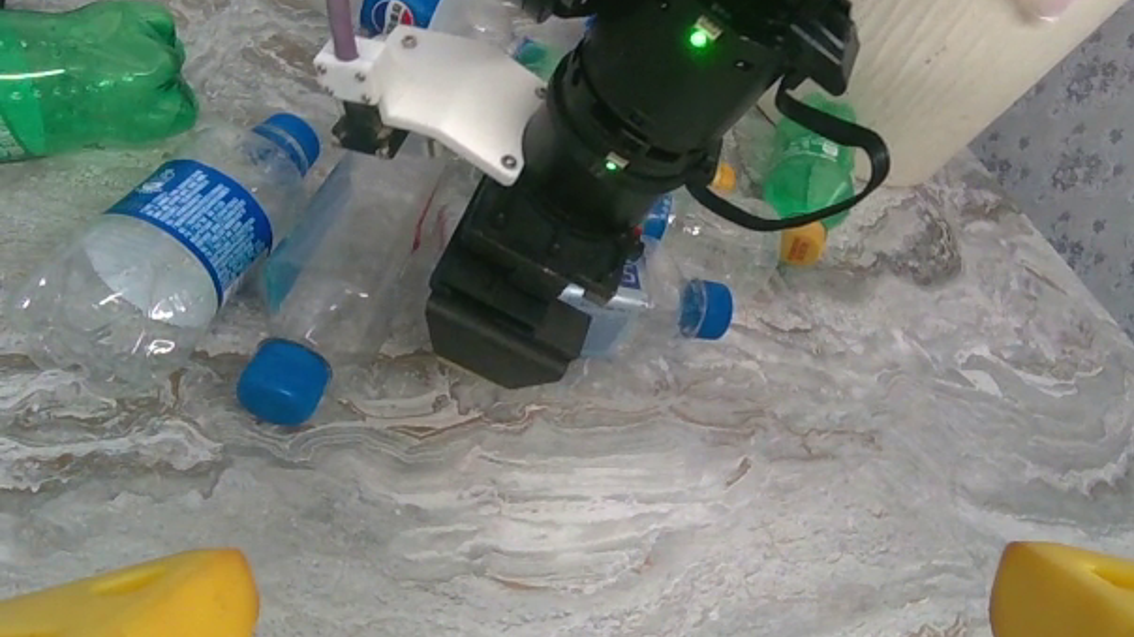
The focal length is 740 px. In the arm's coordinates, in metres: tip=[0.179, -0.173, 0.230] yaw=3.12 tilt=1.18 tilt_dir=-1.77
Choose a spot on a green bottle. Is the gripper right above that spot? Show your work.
Green bottle: at (89, 76)
Where the gripper would land: below the picture
Error right in the picture ≈ -0.175 m
Error up in the picture ≈ 0.238 m
Picture right, in the arm's axes = (cos(yaw), sin(yaw)) = (cos(3.12), sin(3.12)) = (-1.000, 0.022)
Picture up, in the arm's axes = (-sin(yaw), cos(yaw)) = (-0.022, -1.000)
Move = error right * picture right + error up * picture up = -0.175 * (-1.000, 0.022) + 0.238 * (-0.022, -1.000) = (0.170, -0.242) m
New position = tip + move = (0.179, -0.173) + (0.170, -0.242) = (0.349, -0.415) m
Distance to move = sqrt(0.170^2 + (-0.242)^2) = 0.296 m
Lined up (within 0.02 m)? 0.296 >= 0.02, so no
